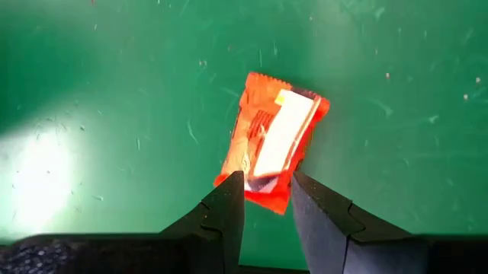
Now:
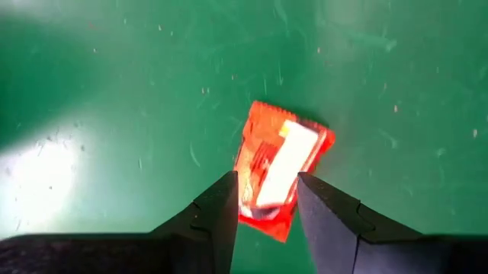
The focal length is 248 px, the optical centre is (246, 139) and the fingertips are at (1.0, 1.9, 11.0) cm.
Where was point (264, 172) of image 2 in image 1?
[260, 141]
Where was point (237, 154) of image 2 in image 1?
[234, 126]
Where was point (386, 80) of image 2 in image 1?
[376, 46]
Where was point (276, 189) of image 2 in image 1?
[273, 159]
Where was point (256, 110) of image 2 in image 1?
[252, 81]
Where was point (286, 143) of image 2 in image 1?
[281, 111]
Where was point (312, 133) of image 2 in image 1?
[307, 100]
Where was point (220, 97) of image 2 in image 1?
[217, 70]
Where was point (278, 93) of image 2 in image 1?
[273, 64]
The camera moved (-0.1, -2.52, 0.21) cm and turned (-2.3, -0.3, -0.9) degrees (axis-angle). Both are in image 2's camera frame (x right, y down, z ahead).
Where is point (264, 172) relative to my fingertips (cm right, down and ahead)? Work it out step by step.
Match in image 1: (260, 141)
Lens distortion: small
Corrected for the turn = (260, 141) rotated by (2.3, 0.3, 0.9) degrees = (261, 131)
Shift in y = 131 - 172 = -41 px
Pixels from centre = 131 - 139 = -8 px
Depth = (focal length · move down - pixels from centre · move ahead) / shift = (248 · (-2.52) - (-8) · 0.21) / (-41) = (-624.96 - (-1.68)) / (-41) = -623.28 / (-41) = 15.2 cm
Right of the camera = (x - centre x) · depth / focal length = (264 - 246) · 15.2 / 248 = 1.1 cm
Down from the camera = (y - centre y) · depth / focal length = (172 - 139) · 15.2 / 248 = 2.0 cm
Offset = (right, down, depth) - fingertips = (1.1, 2.0, 15.2) - (1.0, 1.9, 11.0) = (0.1, 0.1, 4.2) cm
Between the fingers? no
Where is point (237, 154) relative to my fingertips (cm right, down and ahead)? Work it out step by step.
Match in image 1: (234, 126)
Lens distortion: small
Corrected for the turn = (234, 126) rotated by (2.3, 0.3, 0.9) degrees = (236, 116)
Shift in y = 116 - 154 = -38 px
Pixels from centre = 116 - 139 = -23 px
Depth = (focal length · move down - pixels from centre · move ahead) / shift = (248 · (-2.52) - (-23) · 0.21) / (-38) = (-624.96 - (-4.83)) / (-38) = -620.13 / (-38) = 16.3 cm
Right of the camera = (x - centre x) · depth / focal length = (237 - 246) · 16.3 / 248 = -0.6 cm
Down from the camera = (y - centre y) · depth / focal length = (154 - 139) · 16.3 / 248 = 1.0 cm
Offset = (right, down, depth) - fingertips = (-0.6, 1.0, 16.3) - (1.0, 1.9, 11.0) = (-1.6, -0.9, 5.3) cm
Between the fingers? no
